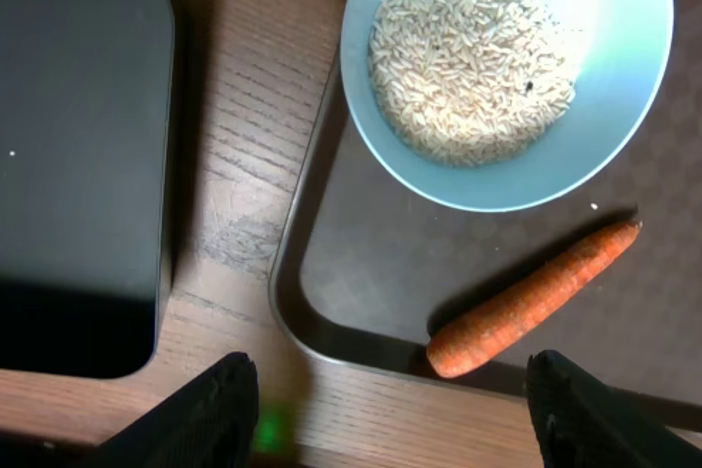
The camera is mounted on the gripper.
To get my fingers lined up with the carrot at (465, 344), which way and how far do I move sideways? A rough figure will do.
Just about 41 millimeters right.
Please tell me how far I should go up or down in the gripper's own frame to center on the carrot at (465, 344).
Go 97 millimeters down.
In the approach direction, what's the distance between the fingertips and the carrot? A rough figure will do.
Estimated 117 millimeters.
